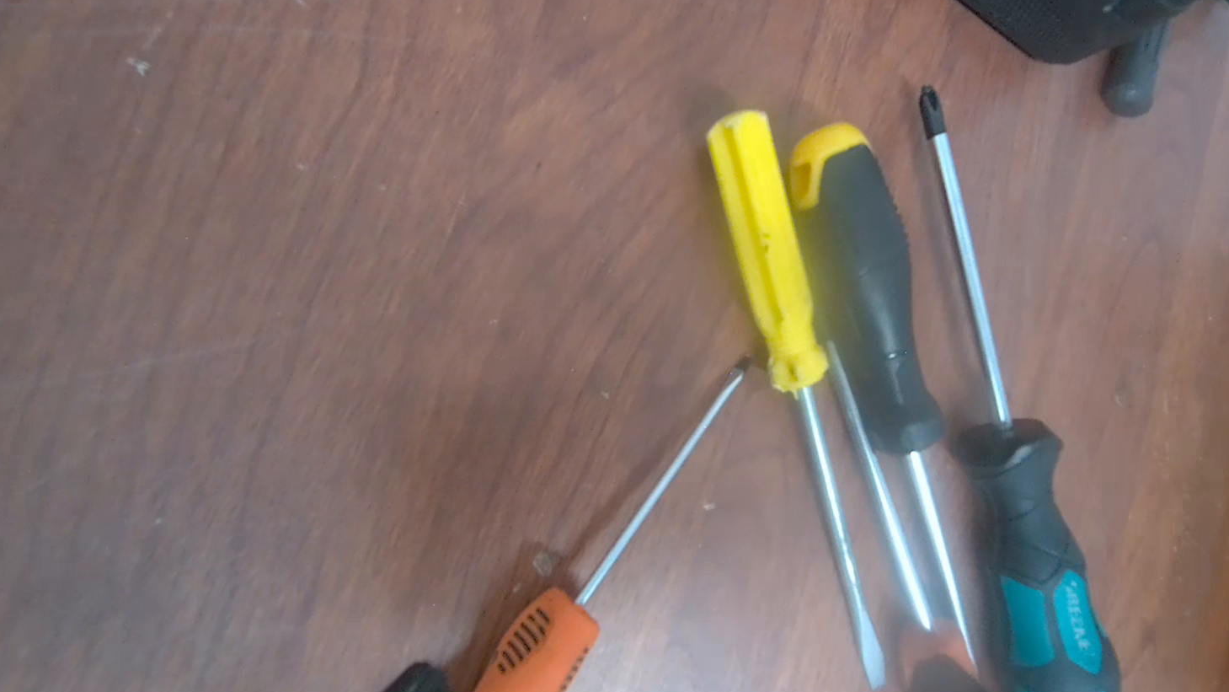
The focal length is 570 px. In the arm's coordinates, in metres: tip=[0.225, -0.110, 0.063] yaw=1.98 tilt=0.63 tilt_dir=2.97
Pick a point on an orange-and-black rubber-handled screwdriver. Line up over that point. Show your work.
Orange-and-black rubber-handled screwdriver: at (548, 641)
Spot straight below the gripper: (608, 570)
Error right in the image ≈ -0.017 m
Error up in the image ≈ -0.009 m
Image right, in the arm's axes = (cos(yaw), sin(yaw)) = (cos(1.98), sin(1.98)) = (-0.398, 0.917)
Image up, in the arm's axes = (-sin(yaw), cos(yaw)) = (-0.917, -0.398)
Move = error right * image right + error up * image up = -0.017 * (-0.398, 0.917) + (-0.009) * (-0.917, -0.398) = (0.015, -0.012) m
Goal = tip + move = (0.225, -0.110) + (0.015, -0.012) = (0.240, -0.122) m
Distance to move = sqrt(0.015^2 + (-0.012)^2) = 0.019 m
Lined up to begin with (within 0.02 m)? 0.019 < 0.02, so yes
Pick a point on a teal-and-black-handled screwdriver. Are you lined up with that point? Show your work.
Teal-and-black-handled screwdriver: at (1054, 665)
Spot straight below the gripper: (608, 570)
Error right in the image ≈ 0.129 m
Error up in the image ≈ -0.034 m
Image right, in the arm's axes = (cos(yaw), sin(yaw)) = (cos(1.98), sin(1.98)) = (-0.398, 0.917)
Image up, in the arm's axes = (-sin(yaw), cos(yaw)) = (-0.917, -0.398)
Move = error right * image right + error up * image up = 0.129 * (-0.398, 0.917) + (-0.034) * (-0.917, -0.398) = (-0.020, 0.132) m
Goal = tip + move = (0.225, -0.110) + (-0.020, 0.132) = (0.205, 0.022) m
Distance to move = sqrt((-0.020)^2 + 0.132^2) = 0.134 m
Lined up (within 0.02 m)? 0.134 >= 0.02, so no
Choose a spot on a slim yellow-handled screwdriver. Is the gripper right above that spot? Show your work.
Slim yellow-handled screwdriver: at (739, 138)
Spot straight below the gripper: (608, 570)
Error right in the image ≈ 0.028 m
Error up in the image ≈ 0.102 m
Image right, in the arm's axes = (cos(yaw), sin(yaw)) = (cos(1.98), sin(1.98)) = (-0.398, 0.917)
Image up, in the arm's axes = (-sin(yaw), cos(yaw)) = (-0.917, -0.398)
Move = error right * image right + error up * image up = 0.028 * (-0.398, 0.917) + 0.102 * (-0.917, -0.398) = (-0.105, -0.015) m
Goal = tip + move = (0.225, -0.110) + (-0.105, -0.015) = (0.120, -0.125) m
Distance to move = sqrt((-0.105)^2 + (-0.015)^2) = 0.106 m
Lined up (within 0.02 m)? 0.106 >= 0.02, so no
